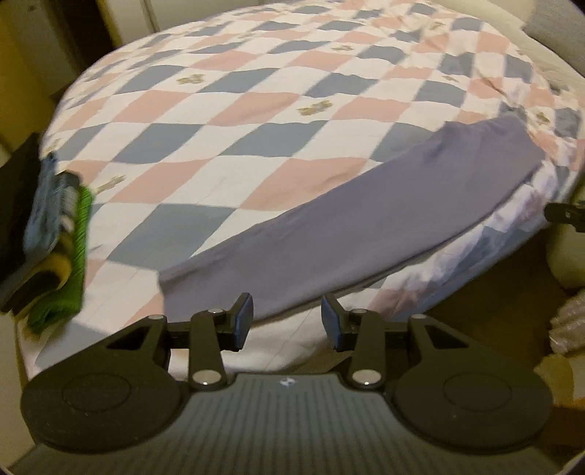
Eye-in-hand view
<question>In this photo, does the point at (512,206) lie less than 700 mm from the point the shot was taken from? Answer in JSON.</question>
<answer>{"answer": true}</answer>
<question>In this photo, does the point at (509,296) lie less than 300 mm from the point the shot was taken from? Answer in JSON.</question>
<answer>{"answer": false}</answer>
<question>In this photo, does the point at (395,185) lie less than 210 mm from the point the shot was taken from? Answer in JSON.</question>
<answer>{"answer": false}</answer>
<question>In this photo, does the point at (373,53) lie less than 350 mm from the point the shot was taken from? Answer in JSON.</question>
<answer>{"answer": false}</answer>
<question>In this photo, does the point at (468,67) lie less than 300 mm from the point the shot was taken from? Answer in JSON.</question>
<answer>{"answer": false}</answer>
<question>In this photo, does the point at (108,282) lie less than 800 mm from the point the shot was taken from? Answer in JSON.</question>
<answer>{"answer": true}</answer>
